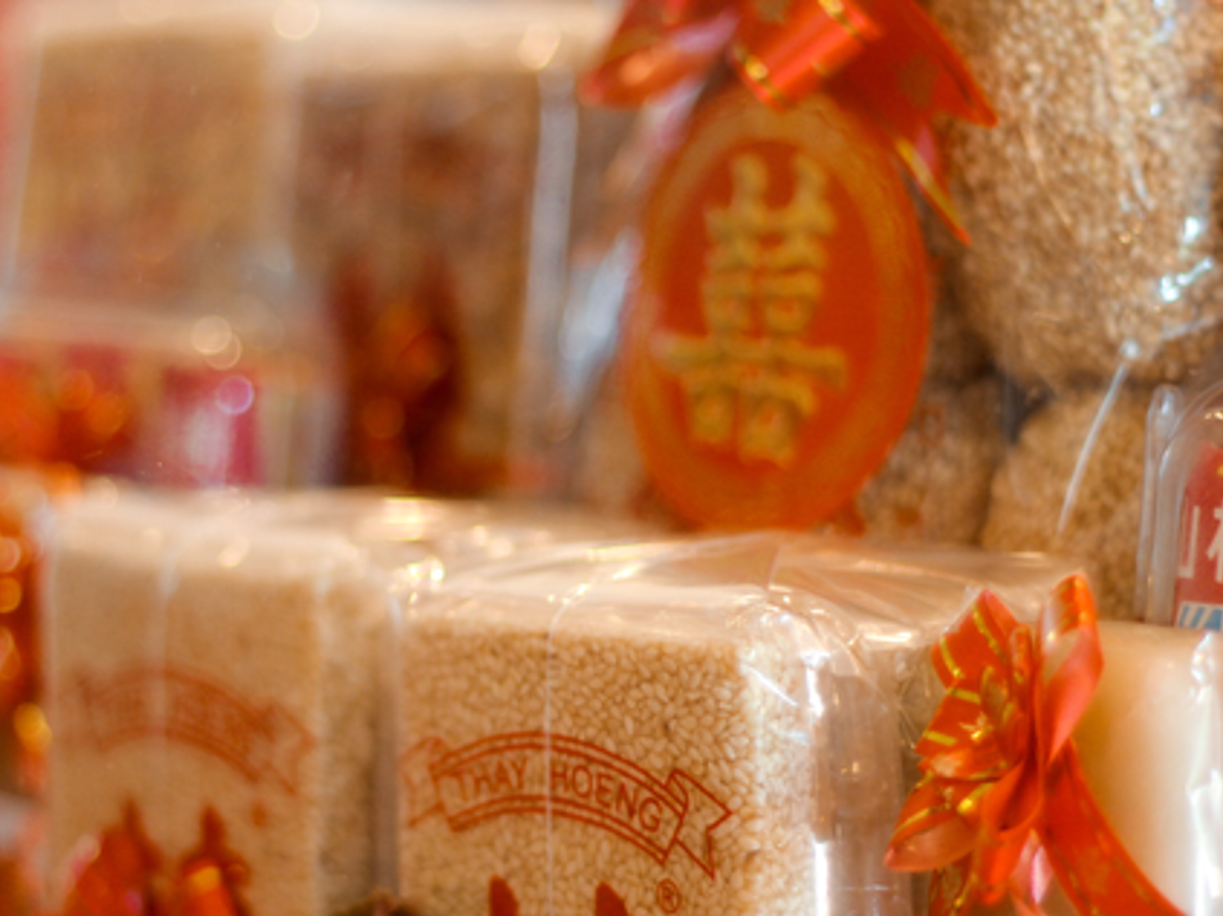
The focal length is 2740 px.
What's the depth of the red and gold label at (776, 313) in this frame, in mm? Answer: 732 millimetres
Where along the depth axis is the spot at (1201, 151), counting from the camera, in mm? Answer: 662 millimetres
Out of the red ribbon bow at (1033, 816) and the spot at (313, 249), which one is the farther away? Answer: the spot at (313, 249)
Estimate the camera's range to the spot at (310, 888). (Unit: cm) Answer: 71.5 centimetres
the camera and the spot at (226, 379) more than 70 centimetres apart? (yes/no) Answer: yes
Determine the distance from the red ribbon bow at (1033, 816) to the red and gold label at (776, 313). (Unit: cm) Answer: 18.8 centimetres
